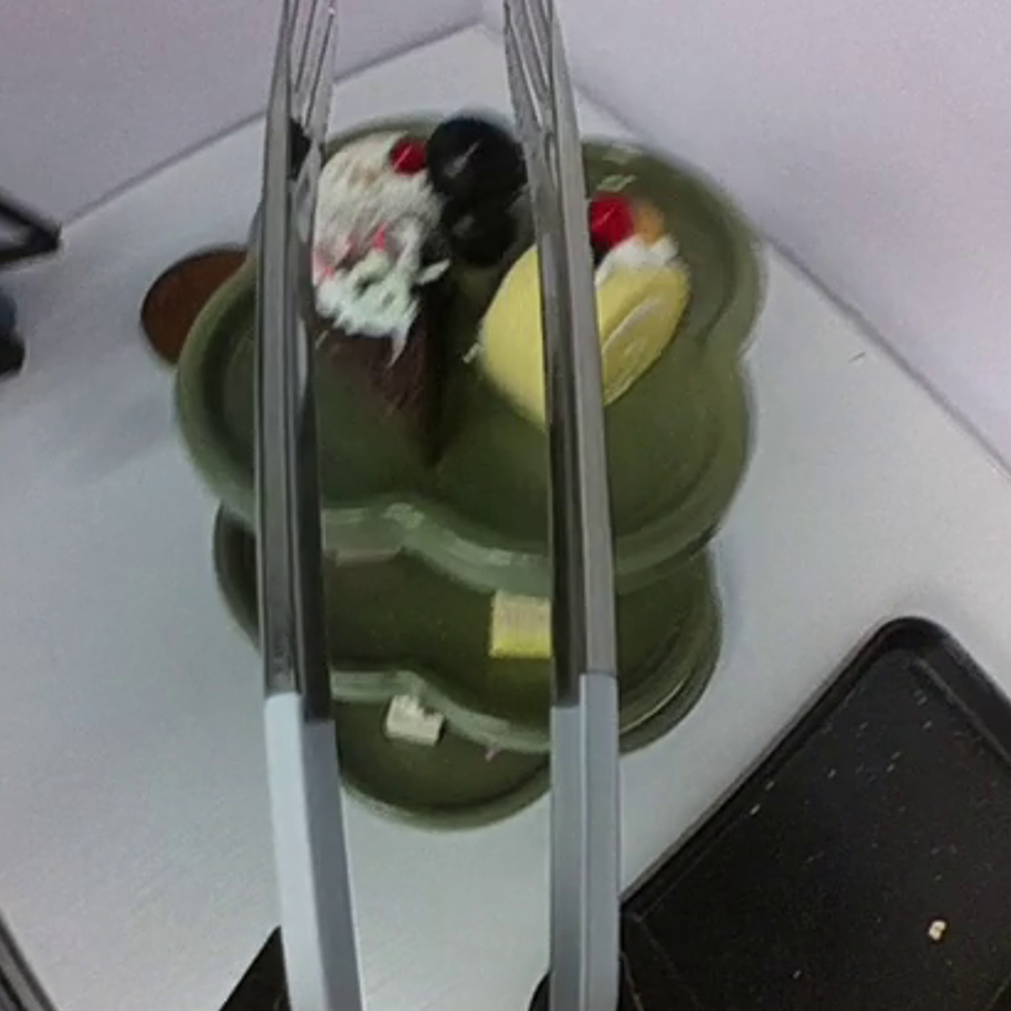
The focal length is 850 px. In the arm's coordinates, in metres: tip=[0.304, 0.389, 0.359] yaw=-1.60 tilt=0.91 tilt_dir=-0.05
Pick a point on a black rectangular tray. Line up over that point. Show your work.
Black rectangular tray: at (869, 916)
Going straight down, the gripper lands at: (444, 920)
Gap right in the image ≈ 0.244 m
Gap up in the image ≈ -0.018 m
Image right, in the arm's axes = (cos(yaw), sin(yaw)) = (cos(-1.60), sin(-1.60)) = (-0.029, -1.000)
Image up, in the arm's axes = (-sin(yaw), cos(yaw)) = (1.000, -0.029)
Move = gap right * image right + gap up * image up = 0.244 * (-0.029, -1.000) + (-0.018) * (1.000, -0.029) = (-0.025, -0.243) m
Target = tip + move = (0.304, 0.389) + (-0.025, -0.243) = (0.279, 0.146) m
Length of the move = sqrt((-0.025)^2 + (-0.243)^2) = 0.244 m
Lined up already (within 0.02 m)? 0.244 >= 0.02, so no
